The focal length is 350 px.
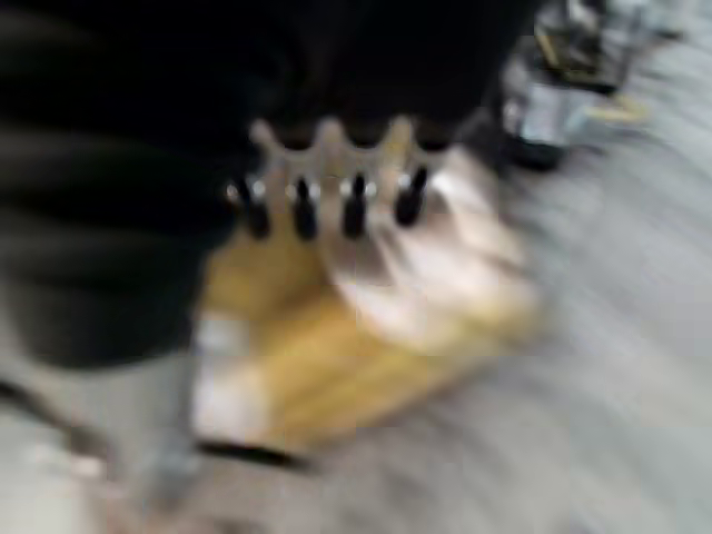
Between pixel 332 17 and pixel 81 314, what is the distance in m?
0.105

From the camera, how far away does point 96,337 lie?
0.115 metres

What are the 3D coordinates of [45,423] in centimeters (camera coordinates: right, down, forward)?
(-17.4, 8.3, 20.8)

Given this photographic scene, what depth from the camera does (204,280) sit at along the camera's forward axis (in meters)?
0.131

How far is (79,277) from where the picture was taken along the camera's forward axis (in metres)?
0.097

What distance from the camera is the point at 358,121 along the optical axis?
88mm

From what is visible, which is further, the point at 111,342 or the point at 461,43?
the point at 111,342

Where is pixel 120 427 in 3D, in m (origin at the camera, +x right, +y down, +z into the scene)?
(-0.109, 0.072, 0.177)

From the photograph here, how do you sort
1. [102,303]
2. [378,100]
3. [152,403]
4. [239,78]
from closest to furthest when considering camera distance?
1. [239,78]
2. [378,100]
3. [102,303]
4. [152,403]

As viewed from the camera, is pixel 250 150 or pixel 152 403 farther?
pixel 152 403

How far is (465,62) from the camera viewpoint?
0.074m

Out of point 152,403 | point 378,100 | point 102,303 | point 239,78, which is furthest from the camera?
point 152,403

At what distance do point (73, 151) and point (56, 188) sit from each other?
21 mm

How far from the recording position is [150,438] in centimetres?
19.6

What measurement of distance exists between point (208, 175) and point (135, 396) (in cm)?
12.5

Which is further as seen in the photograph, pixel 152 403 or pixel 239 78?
pixel 152 403

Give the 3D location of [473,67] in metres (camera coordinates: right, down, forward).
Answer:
(0.028, -0.046, 0.075)

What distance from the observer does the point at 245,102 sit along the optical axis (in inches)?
2.56

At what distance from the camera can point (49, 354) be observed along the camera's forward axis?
0.118 metres

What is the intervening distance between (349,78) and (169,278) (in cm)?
7.9

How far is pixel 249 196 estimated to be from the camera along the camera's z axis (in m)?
0.131

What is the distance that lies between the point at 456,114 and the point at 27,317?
13.5cm

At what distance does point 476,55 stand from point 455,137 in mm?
27
